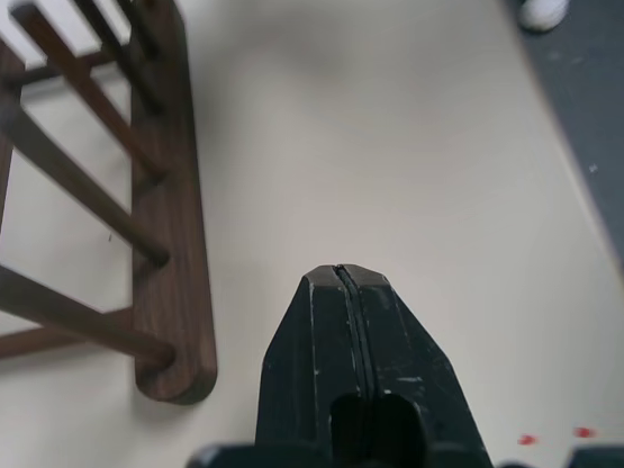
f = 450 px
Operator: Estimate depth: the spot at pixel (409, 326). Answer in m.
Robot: 0.073
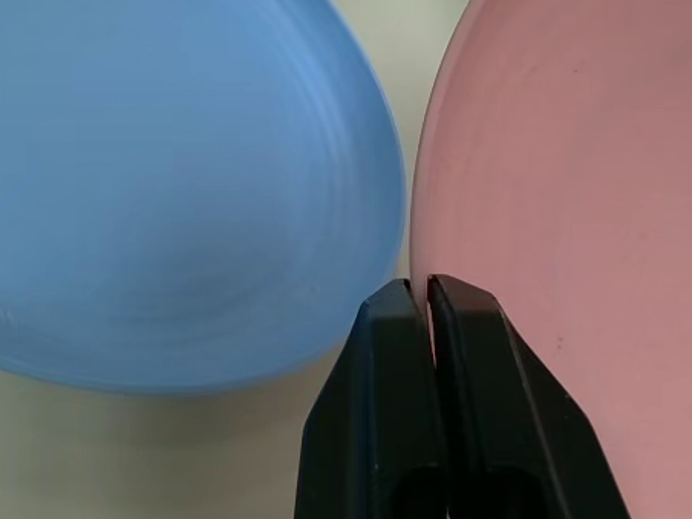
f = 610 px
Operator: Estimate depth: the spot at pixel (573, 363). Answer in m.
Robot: 0.118
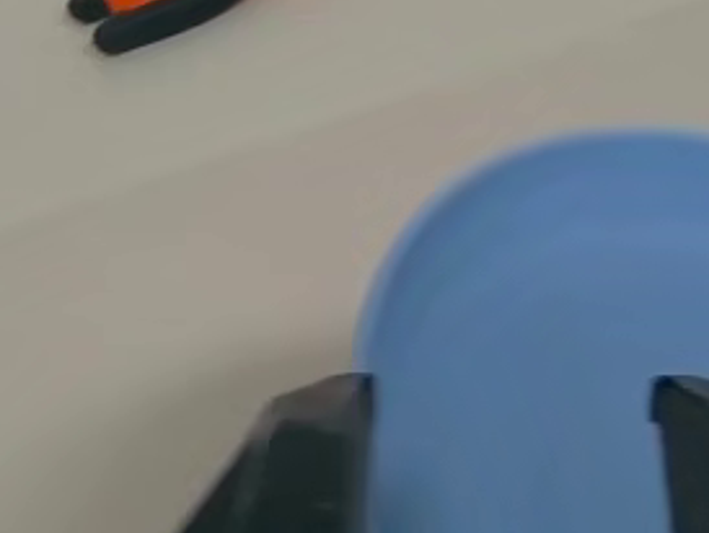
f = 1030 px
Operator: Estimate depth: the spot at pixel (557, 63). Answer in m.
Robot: 0.388
